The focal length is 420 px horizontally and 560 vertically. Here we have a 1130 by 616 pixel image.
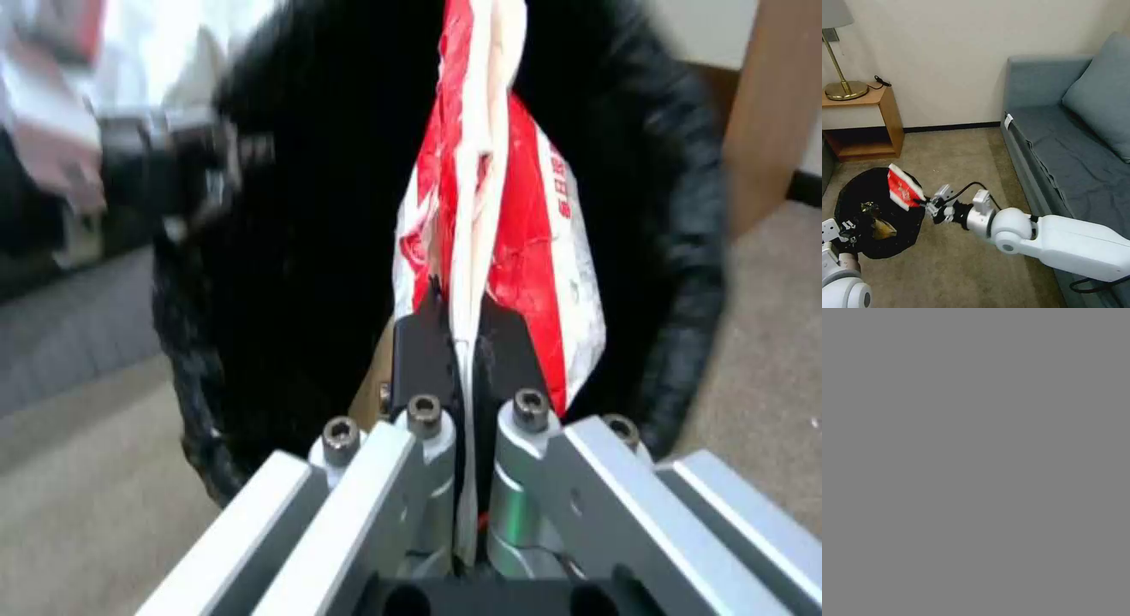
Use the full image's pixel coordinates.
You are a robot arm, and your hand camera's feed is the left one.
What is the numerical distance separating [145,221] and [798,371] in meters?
0.819

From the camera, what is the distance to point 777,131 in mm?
764

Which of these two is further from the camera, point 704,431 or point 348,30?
point 704,431

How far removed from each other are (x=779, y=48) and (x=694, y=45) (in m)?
0.123

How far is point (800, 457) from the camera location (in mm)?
533

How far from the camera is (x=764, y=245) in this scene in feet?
2.650

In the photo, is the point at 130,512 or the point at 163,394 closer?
the point at 130,512

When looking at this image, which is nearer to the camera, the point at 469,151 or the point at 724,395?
the point at 469,151

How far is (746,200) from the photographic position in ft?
2.604

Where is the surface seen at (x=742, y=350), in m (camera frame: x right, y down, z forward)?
(0.518, 0.050, 0.650)

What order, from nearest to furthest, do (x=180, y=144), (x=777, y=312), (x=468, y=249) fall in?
(x=468, y=249) → (x=180, y=144) → (x=777, y=312)

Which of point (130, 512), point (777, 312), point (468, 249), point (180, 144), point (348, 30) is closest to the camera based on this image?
point (468, 249)

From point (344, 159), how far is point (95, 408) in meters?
0.690

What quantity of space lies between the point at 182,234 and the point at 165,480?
51.2cm

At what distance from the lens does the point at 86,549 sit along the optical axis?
21.24 inches

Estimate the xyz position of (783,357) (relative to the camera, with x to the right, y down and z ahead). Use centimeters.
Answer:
(56.7, 5.7, 63.4)

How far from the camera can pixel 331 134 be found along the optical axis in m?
0.268

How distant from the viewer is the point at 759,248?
802mm

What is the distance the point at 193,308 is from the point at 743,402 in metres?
0.706

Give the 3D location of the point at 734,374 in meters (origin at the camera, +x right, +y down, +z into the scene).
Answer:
(0.484, 0.076, 0.624)

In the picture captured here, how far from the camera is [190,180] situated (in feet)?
0.644

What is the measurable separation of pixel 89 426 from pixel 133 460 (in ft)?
0.409

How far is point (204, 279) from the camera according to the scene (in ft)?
0.726
